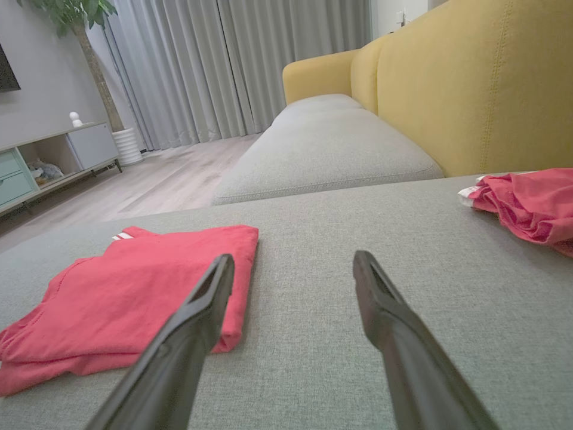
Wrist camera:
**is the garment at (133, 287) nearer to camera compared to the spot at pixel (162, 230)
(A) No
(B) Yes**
B

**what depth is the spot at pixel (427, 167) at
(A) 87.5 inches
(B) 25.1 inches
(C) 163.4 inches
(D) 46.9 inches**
B

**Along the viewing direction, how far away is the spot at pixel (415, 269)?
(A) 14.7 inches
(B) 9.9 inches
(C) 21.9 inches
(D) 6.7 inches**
B

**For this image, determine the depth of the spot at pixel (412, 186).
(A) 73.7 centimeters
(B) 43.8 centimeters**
B

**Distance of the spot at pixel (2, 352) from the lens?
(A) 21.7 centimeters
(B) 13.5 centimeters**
A

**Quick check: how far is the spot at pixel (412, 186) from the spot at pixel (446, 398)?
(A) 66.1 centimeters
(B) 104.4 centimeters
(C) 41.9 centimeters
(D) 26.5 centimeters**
C

